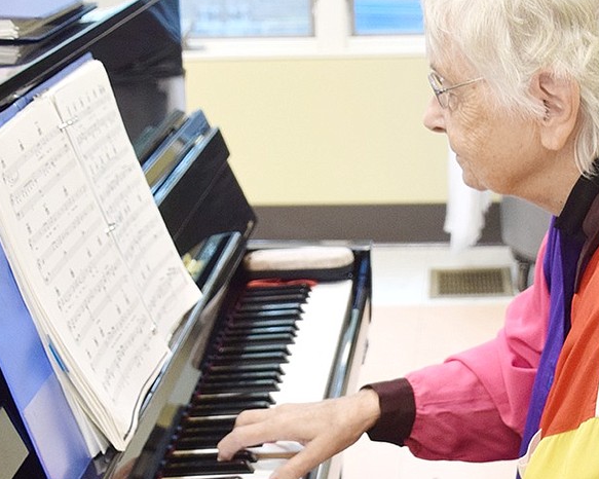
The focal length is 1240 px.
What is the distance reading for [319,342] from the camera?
77.9 inches

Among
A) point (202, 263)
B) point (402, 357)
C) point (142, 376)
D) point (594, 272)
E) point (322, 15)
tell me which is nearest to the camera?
point (594, 272)

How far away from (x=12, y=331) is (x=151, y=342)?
1.09 ft

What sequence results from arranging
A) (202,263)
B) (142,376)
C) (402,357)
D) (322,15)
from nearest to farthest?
(142,376) < (202,263) < (402,357) < (322,15)

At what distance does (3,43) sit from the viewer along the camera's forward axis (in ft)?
5.46

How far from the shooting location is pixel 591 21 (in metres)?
1.25

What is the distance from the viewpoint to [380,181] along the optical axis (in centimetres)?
476

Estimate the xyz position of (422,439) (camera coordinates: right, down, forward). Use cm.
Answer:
(18, 29, 175)

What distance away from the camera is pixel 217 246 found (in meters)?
2.10

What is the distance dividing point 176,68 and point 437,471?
52.9 inches

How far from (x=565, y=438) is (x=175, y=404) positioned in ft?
2.20

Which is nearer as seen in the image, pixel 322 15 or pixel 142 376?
pixel 142 376

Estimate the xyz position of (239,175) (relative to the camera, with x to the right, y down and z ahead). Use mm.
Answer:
(-230, -248, 4850)

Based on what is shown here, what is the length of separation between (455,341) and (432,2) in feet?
8.67

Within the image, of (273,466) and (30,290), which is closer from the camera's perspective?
(30,290)

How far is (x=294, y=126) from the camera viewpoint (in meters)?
4.76

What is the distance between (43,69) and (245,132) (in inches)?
126

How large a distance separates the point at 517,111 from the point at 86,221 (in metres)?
0.54

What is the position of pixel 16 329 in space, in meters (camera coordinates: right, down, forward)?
(-0.29, 0.09, 1.29)

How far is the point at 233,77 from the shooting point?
474 cm

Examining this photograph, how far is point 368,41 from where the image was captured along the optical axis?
15.6 feet

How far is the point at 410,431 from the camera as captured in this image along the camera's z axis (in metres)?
1.74

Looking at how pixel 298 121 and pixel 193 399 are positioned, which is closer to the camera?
pixel 193 399
